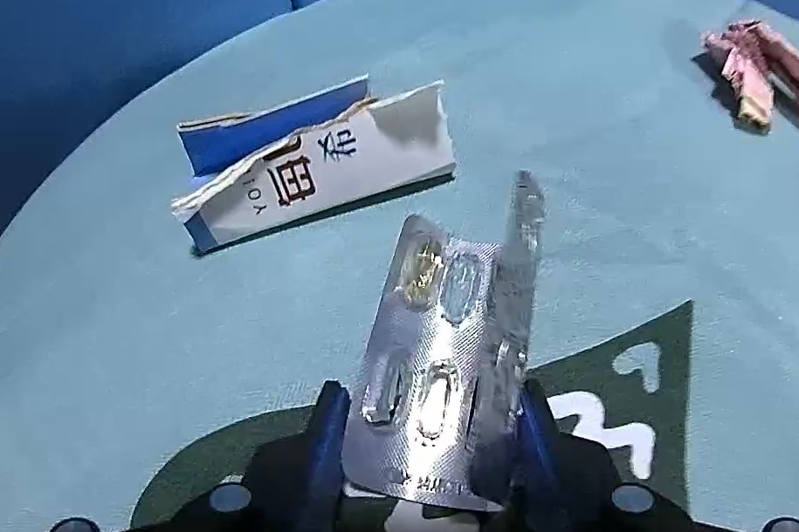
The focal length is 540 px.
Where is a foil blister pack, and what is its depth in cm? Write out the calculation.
Location: (435, 398)
Edges: (373, 322), (527, 346)
Size in the image = sqrt((527 - 373)^2 + (346 - 322)^2) = 156 px
Real size: about 3.8 cm
Distance = focal length * real size / size in the image = 540 * 3.8 / 156 = 13.2 cm
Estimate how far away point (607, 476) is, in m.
0.085
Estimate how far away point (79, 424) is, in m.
0.127
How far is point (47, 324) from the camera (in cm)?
14.5
